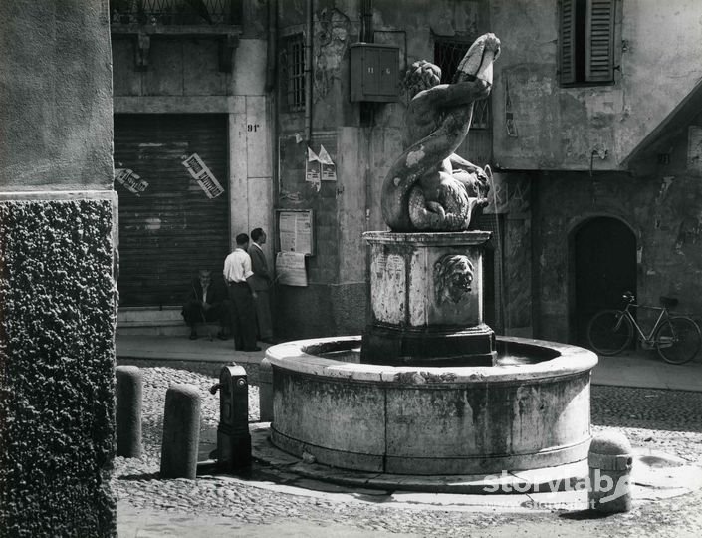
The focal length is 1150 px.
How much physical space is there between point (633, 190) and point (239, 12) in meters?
7.41

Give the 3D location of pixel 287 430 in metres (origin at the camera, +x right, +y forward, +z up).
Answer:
(-0.59, 10.63, -1.50)

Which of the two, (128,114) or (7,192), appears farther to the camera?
(128,114)

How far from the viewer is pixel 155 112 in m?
19.9

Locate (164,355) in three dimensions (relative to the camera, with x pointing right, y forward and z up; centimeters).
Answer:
(-290, 1786, -134)

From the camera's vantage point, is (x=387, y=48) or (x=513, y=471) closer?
(x=513, y=471)

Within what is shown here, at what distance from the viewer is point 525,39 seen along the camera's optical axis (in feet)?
64.8

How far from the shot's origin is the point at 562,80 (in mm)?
19344

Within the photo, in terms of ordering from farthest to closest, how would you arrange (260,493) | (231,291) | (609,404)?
(231,291) > (609,404) > (260,493)

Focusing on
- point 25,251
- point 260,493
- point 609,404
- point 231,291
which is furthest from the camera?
point 231,291

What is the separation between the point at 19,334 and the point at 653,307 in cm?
1537

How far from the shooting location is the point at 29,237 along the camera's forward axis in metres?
4.50

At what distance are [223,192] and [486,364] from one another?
10.6 meters

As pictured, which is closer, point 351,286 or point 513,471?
point 513,471

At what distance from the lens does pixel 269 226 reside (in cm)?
2030

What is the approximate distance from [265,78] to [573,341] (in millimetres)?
7169

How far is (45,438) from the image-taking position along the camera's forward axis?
4.57 meters

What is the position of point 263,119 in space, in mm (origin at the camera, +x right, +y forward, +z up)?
(-1548, 20234, 2647)

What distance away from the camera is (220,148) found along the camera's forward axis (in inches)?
802

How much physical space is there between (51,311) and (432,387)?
5.43 m

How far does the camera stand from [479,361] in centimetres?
1062

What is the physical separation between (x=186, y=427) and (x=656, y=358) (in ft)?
36.3

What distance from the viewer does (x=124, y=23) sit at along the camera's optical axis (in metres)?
19.3
